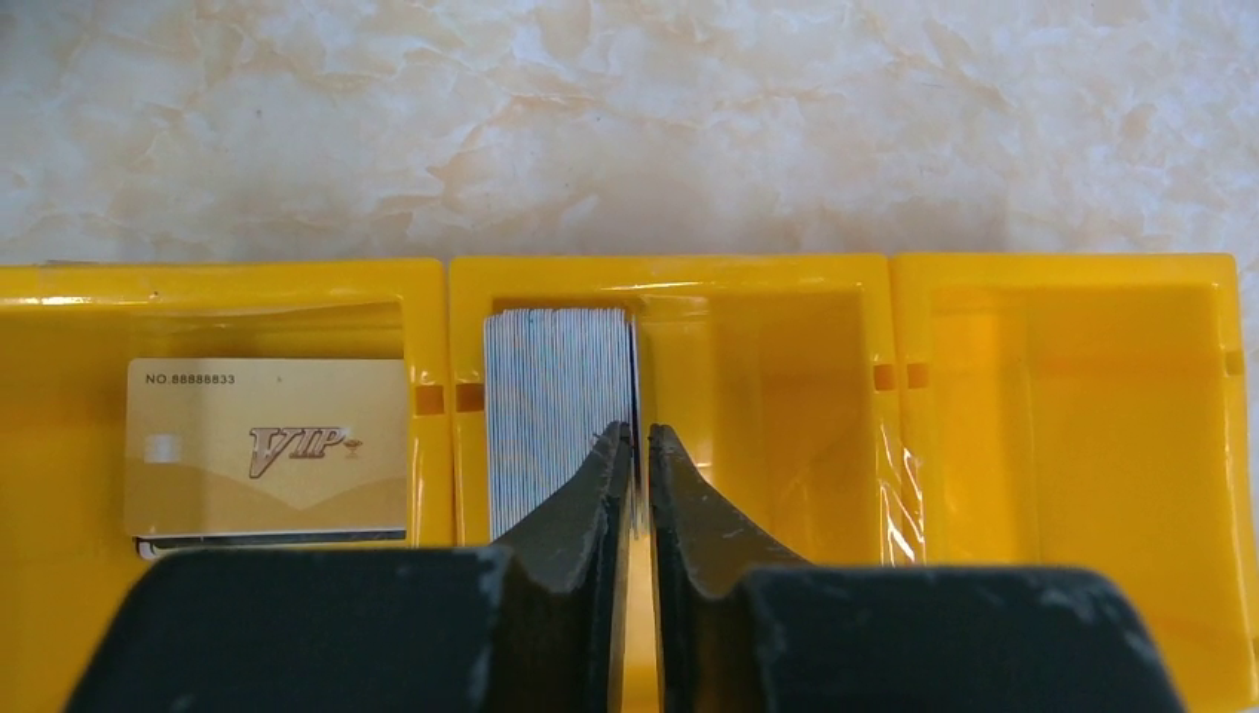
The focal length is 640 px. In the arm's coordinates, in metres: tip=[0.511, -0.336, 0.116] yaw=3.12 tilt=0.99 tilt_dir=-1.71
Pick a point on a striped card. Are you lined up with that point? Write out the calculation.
Striped card: pixel (557, 403)
Spot straight below the gripper: (640, 439)
Error right in the image ≈ -0.019 m
Error up in the image ≈ 0.009 m
Image right, in the arm's axes = (cos(yaw), sin(yaw)) = (cos(3.12), sin(3.12)) = (-1.000, 0.022)
Image up, in the arm's axes = (-sin(yaw), cos(yaw)) = (-0.022, -1.000)
Move = error right × image right + error up × image up = -0.019 × (-1.000, 0.022) + 0.009 × (-0.022, -1.000) = (0.019, -0.009) m
Goal = tip + move = (0.511, -0.336) + (0.019, -0.009) = (0.530, -0.345) m
Distance to move = √(0.019² + (-0.009)²) = 0.021 m
Lined up (within 0.02 m)? 0.021 ≥ 0.02, so no
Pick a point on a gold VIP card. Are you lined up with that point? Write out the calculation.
Gold VIP card: pixel (269, 447)
Spot straight below the gripper: (640, 439)
Error right in the image ≈ -0.105 m
Error up in the image ≈ -0.004 m
Image right, in the arm's axes = (cos(yaw), sin(yaw)) = (cos(3.12), sin(3.12)) = (-1.000, 0.022)
Image up, in the arm's axes = (-sin(yaw), cos(yaw)) = (-0.022, -1.000)
Move = error right × image right + error up × image up = -0.105 × (-1.000, 0.022) + (-0.004) × (-0.022, -1.000) = (0.105, 0.002) m
Goal = tip + move = (0.511, -0.336) + (0.105, 0.002) = (0.616, -0.334) m
Distance to move = √(0.105² + 0.002²) = 0.105 m
Lined up (within 0.02 m)? 0.105 ≥ 0.02, so no
